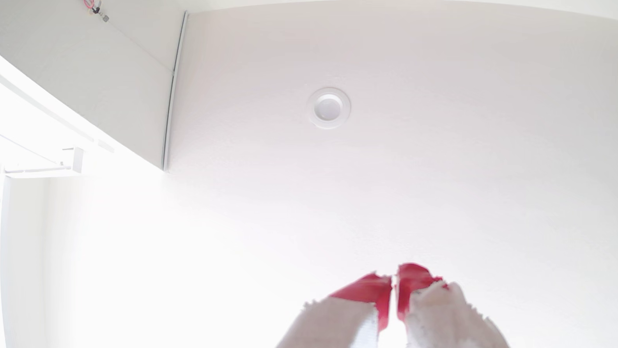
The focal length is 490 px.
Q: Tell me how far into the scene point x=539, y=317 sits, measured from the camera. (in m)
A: About 0.664m from the camera.
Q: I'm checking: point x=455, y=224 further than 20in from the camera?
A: yes
